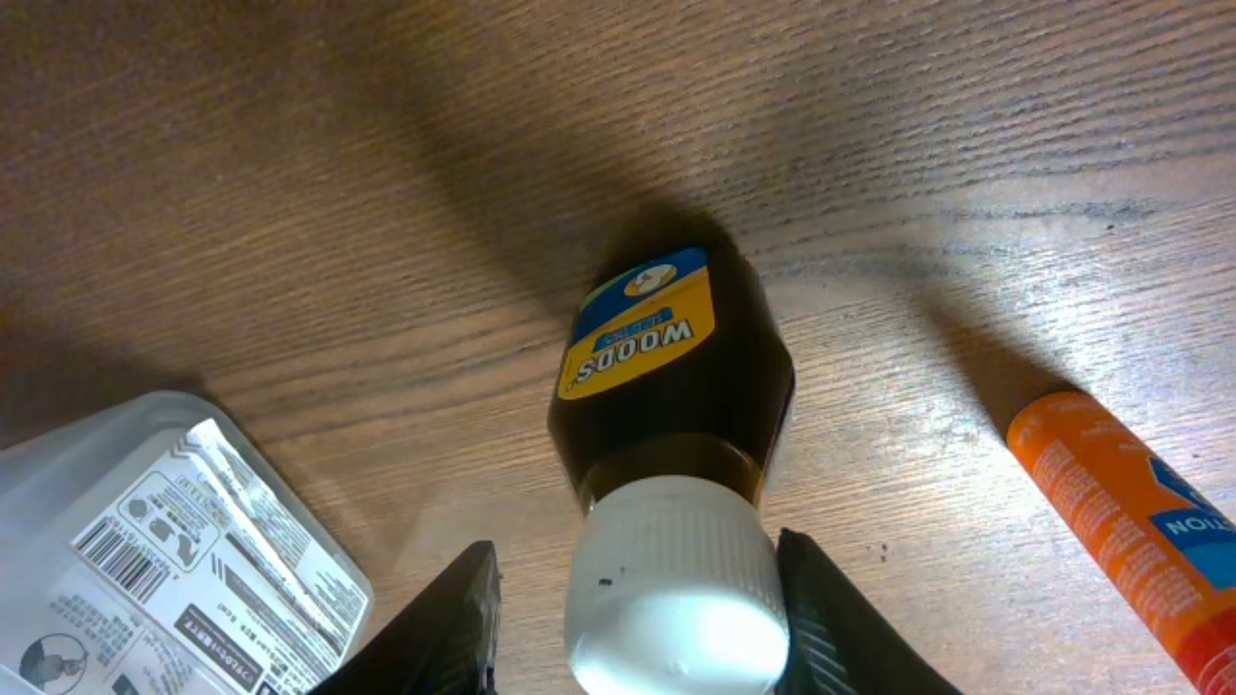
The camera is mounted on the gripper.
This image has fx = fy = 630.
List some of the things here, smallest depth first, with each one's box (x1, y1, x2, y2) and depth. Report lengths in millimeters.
- brown bottle with white cap: [548, 220, 794, 695]; 105 mm
- orange tube: [1006, 392, 1236, 695]; 136 mm
- white plastic container: [0, 392, 373, 695]; 163 mm

